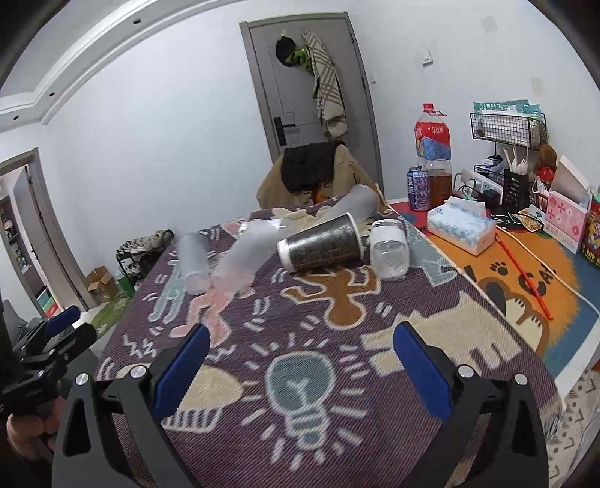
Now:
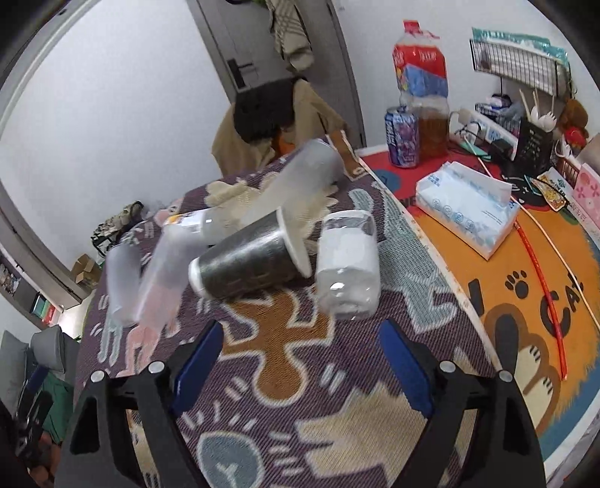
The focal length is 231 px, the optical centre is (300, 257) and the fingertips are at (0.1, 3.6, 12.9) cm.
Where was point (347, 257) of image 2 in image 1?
[391, 238]
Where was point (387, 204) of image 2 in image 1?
[408, 227]
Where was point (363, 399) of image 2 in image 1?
[406, 319]
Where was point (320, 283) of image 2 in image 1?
[375, 250]
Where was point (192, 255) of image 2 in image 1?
[270, 245]
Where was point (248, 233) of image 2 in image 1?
[327, 224]
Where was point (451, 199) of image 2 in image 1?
[449, 220]
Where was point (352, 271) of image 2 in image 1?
[396, 243]
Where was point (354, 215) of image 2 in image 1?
[391, 221]
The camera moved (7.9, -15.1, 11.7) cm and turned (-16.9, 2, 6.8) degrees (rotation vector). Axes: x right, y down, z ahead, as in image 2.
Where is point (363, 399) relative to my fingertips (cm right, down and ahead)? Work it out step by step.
Match in image 1: (406, 319)
Lens distortion: too large to triangulate
Depth by eye ≈ 17.8 cm
Right of the camera ≈ 5.9 cm
Down from the camera ≈ 13.1 cm
Offset = (right, down, depth) - fingertips = (5.9, 13.1, 17.8) - (0.1, 3.6, 12.9) = (5.8, 9.5, 4.9) cm
Between the fingers? no
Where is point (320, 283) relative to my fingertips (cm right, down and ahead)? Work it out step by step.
Match in image 1: (375, 250)
Lens distortion: small
With the camera's turn undone = (375, 250) rotated by (16.9, -2, -6.8) degrees = (365, 171)
Parallax in y = 171 - 283 = -112 px
Pixels from centre = 171 - 257 = -86 px
Depth = (focal length · move down - pixels from centre · move ahead) / parallax = (231 · (-15.1) - (-86) · 11.7) / (-112) = (-3488.1 - (-1006.2)) / (-112) = -2481.9 / (-112) = 22.2 cm
Right of the camera = (x - centre x) · depth / focal length = (320 - 300) · 22.2 / 231 = 1.9 cm
Down from the camera = (y - centre y) · depth / focal length = (283 - 257) · 22.2 / 231 = 2.5 cm
Offset = (right, down, depth) - fingertips = (1.9, 2.5, 22.2) - (0.1, 3.6, 12.9) = (1.8, -1.1, 9.3) cm
Between the fingers? no
